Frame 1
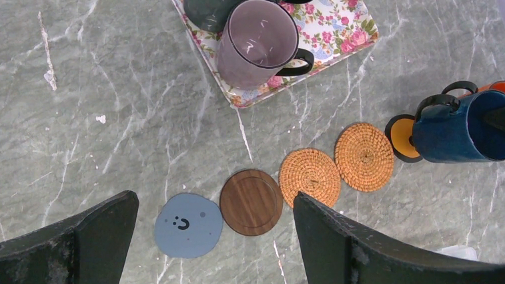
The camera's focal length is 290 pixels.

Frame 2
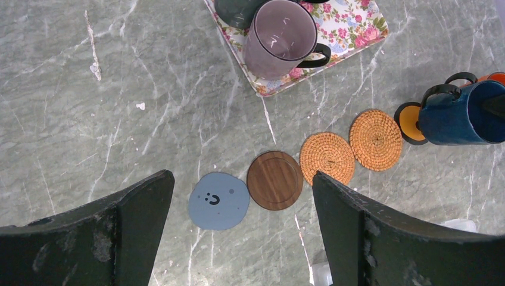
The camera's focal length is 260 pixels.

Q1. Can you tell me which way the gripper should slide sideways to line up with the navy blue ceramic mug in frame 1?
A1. Right

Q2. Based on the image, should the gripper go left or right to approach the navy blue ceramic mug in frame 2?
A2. Right

